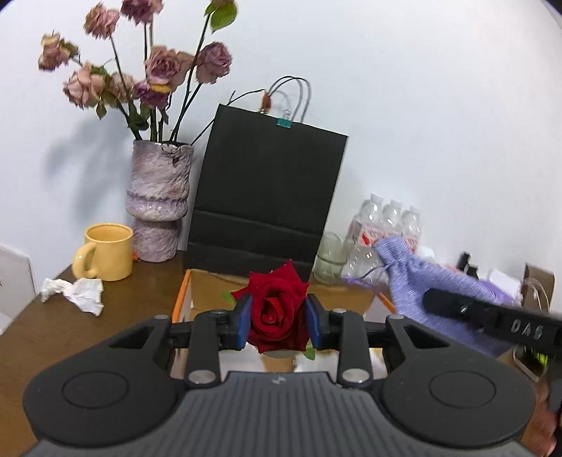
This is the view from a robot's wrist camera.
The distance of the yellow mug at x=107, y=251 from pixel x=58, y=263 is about 16.7 inches.
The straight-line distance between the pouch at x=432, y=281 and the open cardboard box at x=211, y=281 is 12.0 inches.
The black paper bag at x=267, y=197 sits 19.2 inches from the camera.
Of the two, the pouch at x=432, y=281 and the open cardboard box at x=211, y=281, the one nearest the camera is the pouch.
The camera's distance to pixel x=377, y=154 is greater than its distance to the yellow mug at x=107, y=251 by 8.9 inches.
